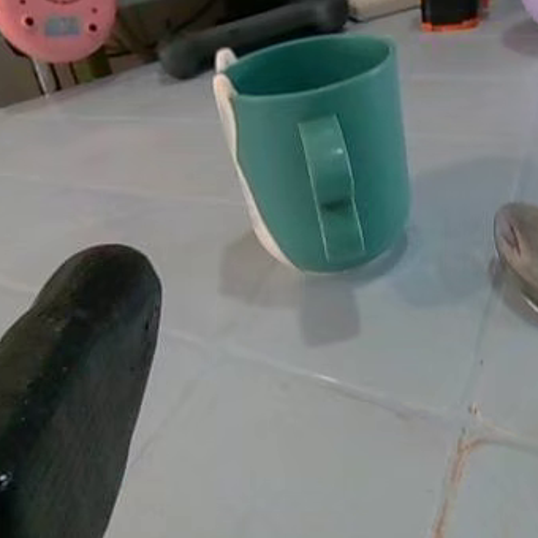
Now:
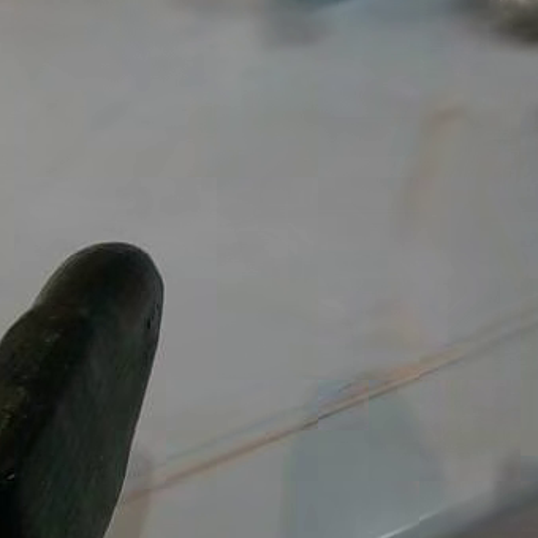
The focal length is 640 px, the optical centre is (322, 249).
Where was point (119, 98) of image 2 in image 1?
[157, 427]
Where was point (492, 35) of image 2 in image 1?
[533, 323]
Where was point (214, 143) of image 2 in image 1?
[234, 495]
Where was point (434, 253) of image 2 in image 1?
out of view
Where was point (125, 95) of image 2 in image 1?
[163, 423]
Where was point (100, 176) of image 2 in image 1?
out of view
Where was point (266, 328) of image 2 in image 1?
out of view
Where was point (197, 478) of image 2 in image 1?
out of view
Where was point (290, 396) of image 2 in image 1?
out of view
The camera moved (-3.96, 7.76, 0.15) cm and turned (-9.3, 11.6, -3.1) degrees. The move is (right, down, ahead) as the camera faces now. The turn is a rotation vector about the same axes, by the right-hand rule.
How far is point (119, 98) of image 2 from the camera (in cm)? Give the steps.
Same point in image 1: (157, 427)
Lens distortion: small
With the camera's turn undone = (157, 427) rotated by (9.3, -11.6, 3.1) degrees = (9, 315)
Parallax in y = 315 - 98 = 217 px
Pixels from centre = 315 - 249 = 66 px
Depth = (focal length * move down - pixels from centre * move ahead) / parallax = (640 * 7.76 - 66 * 0.15) / 217 = (4966.4 - 9.9) / 217 = 4956.5 / 217 = 22.8 cm
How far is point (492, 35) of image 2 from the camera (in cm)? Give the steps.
Same point in image 1: (533, 323)
Lens distortion: small
With the camera's turn undone = (533, 323) rotated by (9.3, -11.6, 3.1) degrees = (394, 225)
Parallax in y = 225 - 35 = 190 px
Pixels from centre = 225 - 249 = -24 px
Depth = (focal length * move down - pixels from centre * move ahead) / parallax = (640 * 7.76 - (-24) * 0.15) / 190 = (4966.4 - (-3.6)) / 190 = 4970 / 190 = 26.2 cm
